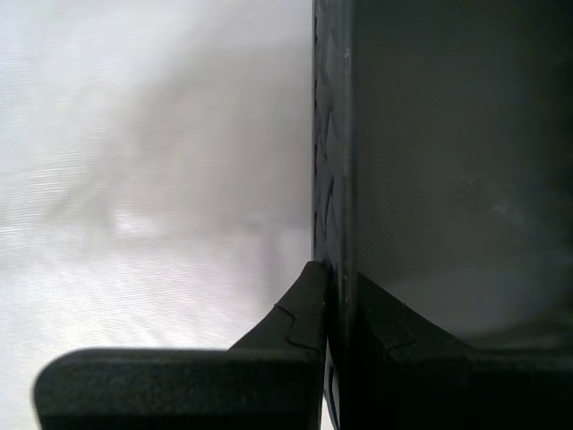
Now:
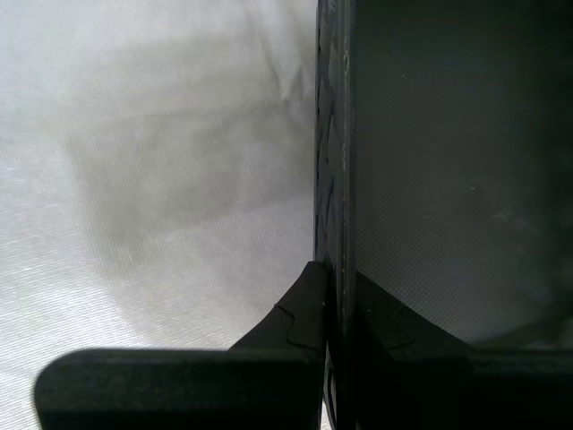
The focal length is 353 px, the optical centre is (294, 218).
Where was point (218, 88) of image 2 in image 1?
out of view
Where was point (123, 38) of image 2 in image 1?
out of view
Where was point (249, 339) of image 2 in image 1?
on the gripper
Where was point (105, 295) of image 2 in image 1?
out of view
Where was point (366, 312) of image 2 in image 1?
on the gripper
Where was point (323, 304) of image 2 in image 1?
on the gripper
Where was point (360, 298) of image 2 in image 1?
on the gripper
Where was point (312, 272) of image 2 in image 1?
on the gripper
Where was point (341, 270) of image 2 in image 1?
on the gripper
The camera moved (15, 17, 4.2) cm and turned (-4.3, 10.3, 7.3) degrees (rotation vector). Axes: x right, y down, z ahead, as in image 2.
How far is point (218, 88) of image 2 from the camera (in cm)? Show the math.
Same point in image 1: out of view, so can't triangulate
Estimated depth ≈ 15.3 cm
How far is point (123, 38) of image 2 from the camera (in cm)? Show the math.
Same point in image 1: out of view, so can't triangulate
Estimated depth ≈ 14.3 cm
